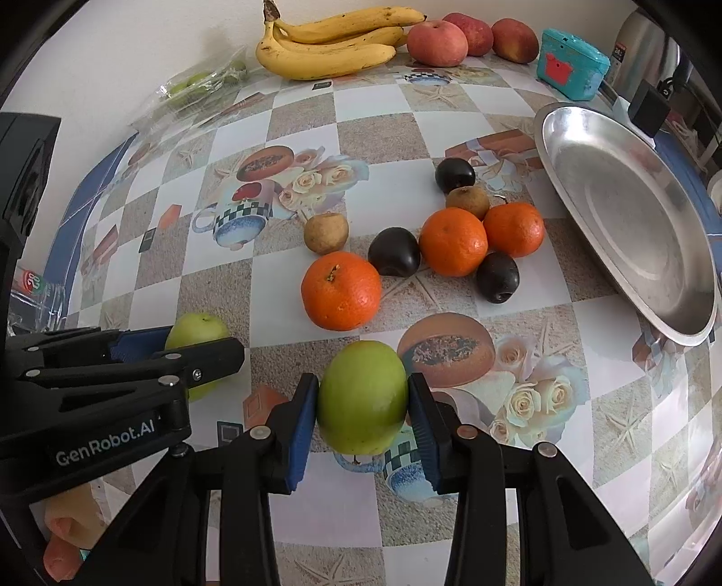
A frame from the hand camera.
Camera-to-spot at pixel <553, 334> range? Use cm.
13.2 centimetres
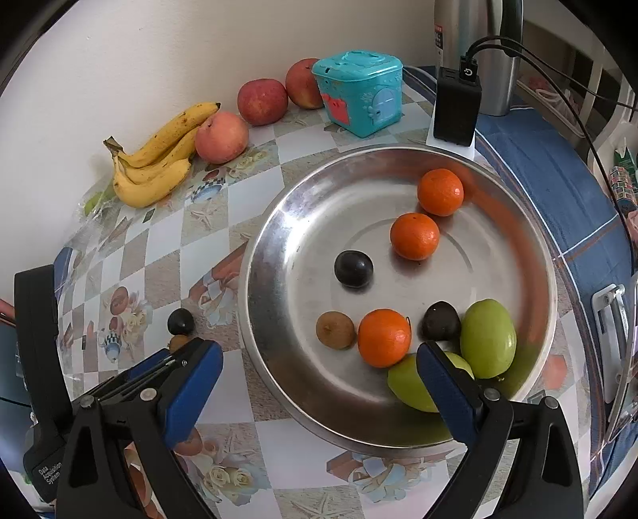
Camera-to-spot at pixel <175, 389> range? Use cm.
6.7 centimetres
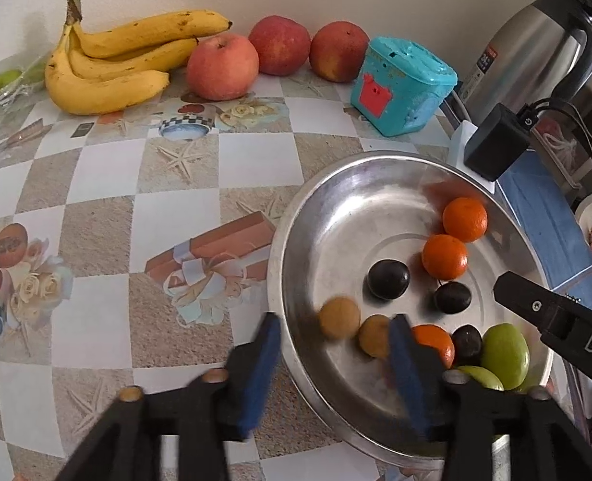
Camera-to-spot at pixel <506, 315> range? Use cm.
19.8 centimetres
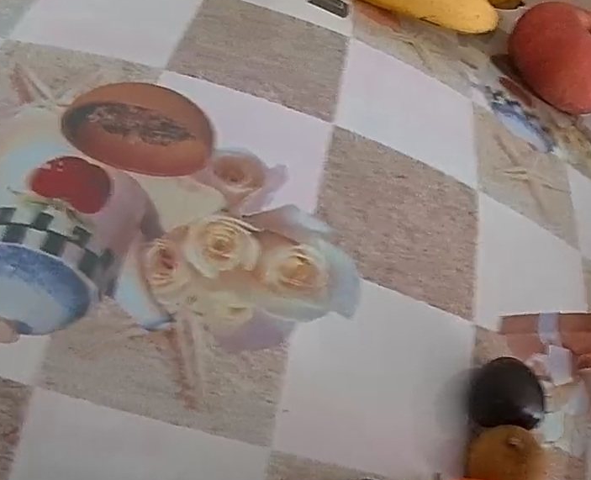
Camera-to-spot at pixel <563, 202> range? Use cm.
23.9 centimetres
